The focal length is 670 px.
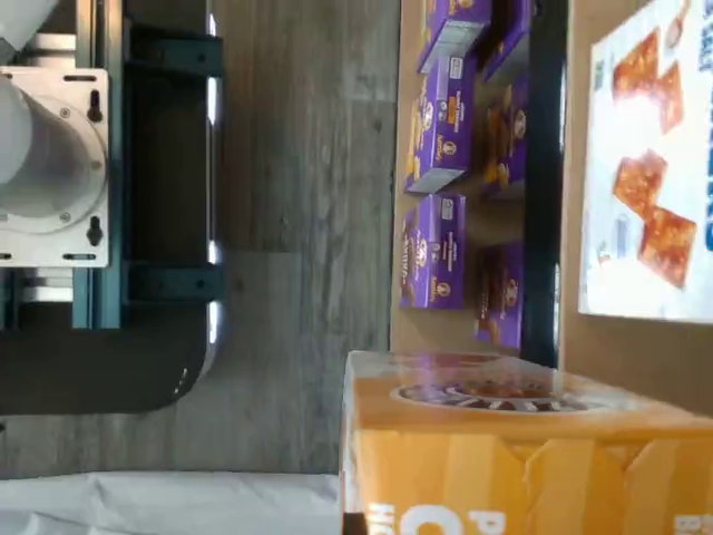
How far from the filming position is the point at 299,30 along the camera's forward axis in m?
1.074

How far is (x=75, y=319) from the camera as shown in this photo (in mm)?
642

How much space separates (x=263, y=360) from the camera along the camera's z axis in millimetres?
1051

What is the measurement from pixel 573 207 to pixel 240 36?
84.2cm

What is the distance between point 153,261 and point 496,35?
578 mm

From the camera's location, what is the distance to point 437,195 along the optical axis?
0.816 metres

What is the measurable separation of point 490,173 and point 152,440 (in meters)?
0.646

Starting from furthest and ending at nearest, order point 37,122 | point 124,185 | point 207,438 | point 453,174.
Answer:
point 207,438
point 453,174
point 124,185
point 37,122

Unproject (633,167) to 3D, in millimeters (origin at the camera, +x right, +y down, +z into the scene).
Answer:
(120, -50, 305)

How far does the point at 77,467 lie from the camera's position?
3.321 ft

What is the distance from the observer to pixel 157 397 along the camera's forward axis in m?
0.708

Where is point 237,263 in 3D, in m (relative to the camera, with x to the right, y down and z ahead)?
(-0.201, -0.025, 1.051)

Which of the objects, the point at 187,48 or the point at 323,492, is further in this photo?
the point at 323,492

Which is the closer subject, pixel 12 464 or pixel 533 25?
pixel 533 25

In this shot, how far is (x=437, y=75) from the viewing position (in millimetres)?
826

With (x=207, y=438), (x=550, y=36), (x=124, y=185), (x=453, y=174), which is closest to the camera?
(x=550, y=36)

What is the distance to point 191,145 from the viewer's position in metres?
0.725

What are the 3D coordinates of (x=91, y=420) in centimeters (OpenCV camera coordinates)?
(-41.2, 21.2, 101.7)

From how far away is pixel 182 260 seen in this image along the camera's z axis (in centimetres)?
72.0

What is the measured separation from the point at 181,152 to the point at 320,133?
0.385 m

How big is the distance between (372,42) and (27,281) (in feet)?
2.168

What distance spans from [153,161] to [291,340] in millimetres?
423

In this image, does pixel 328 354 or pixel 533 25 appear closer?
pixel 533 25
